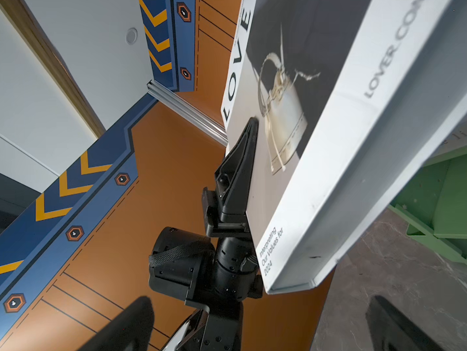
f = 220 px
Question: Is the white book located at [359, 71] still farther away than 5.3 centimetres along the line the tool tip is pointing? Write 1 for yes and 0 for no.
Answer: 0

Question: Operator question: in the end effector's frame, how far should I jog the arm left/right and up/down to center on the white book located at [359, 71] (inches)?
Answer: right: 1.5 and up: 3.3

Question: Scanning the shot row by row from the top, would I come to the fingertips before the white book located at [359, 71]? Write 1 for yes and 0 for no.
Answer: 0

